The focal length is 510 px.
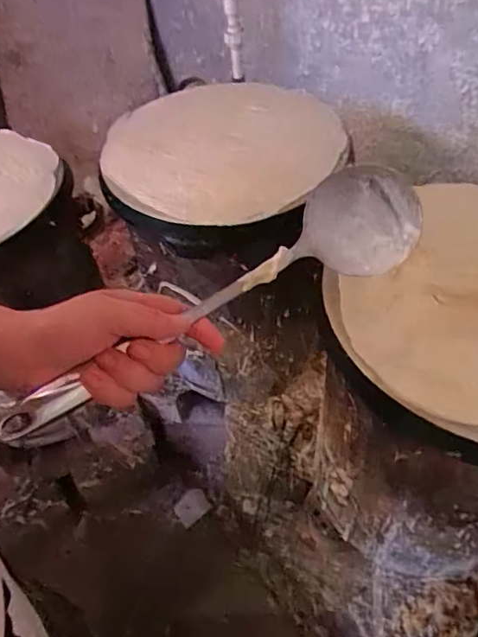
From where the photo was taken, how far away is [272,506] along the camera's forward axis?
1.197m

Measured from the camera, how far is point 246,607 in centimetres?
118.5

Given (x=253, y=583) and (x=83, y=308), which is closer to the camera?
(x=83, y=308)

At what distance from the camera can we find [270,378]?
0.997 metres

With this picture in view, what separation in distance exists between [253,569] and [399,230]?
1.035m

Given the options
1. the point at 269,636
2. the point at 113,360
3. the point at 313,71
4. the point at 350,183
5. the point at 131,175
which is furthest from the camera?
the point at 313,71

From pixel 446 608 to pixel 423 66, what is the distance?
0.979 m

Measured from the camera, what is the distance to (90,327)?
1.196 feet

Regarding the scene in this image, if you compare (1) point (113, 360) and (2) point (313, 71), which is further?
(2) point (313, 71)

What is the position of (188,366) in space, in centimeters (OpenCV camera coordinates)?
(-10.0, 9.6, 101.7)

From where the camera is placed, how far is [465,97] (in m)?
0.976

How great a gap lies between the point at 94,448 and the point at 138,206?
0.718 m

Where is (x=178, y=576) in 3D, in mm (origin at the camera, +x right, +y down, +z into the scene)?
(-147, 628, 1261)

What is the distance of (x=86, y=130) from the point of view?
5.623 ft

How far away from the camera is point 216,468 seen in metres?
1.303

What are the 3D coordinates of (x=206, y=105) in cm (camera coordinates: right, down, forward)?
(-5.7, -37.5, 90.2)

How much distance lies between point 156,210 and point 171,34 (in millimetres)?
1303

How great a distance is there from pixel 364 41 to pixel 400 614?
3.860 feet

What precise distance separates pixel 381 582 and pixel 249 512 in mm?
456

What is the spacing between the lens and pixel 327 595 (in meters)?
1.088

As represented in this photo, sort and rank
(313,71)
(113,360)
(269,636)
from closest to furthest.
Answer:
1. (113,360)
2. (269,636)
3. (313,71)

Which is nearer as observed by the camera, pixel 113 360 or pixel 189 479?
pixel 113 360

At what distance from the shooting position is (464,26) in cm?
90.4
